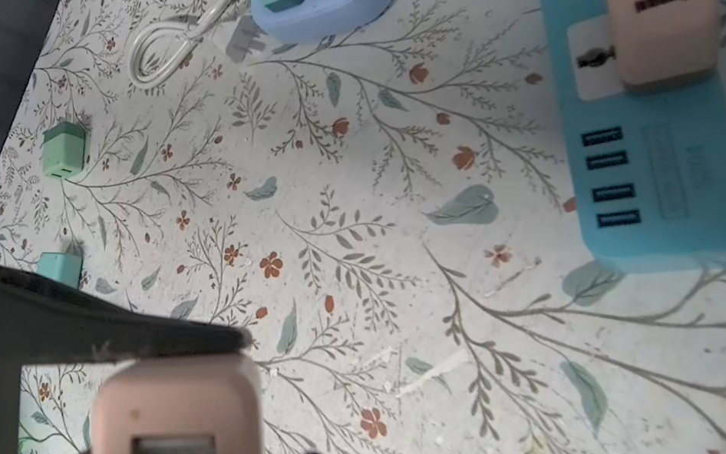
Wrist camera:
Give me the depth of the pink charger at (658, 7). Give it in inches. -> 7.8 in, roughly.
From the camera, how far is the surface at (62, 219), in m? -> I'd say 0.463 m.
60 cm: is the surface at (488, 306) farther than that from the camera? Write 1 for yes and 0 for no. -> 0
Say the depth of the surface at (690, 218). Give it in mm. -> About 226 mm.
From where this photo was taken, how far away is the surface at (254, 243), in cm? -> Around 34.8 cm.
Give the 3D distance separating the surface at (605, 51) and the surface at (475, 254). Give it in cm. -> I get 9.9 cm.
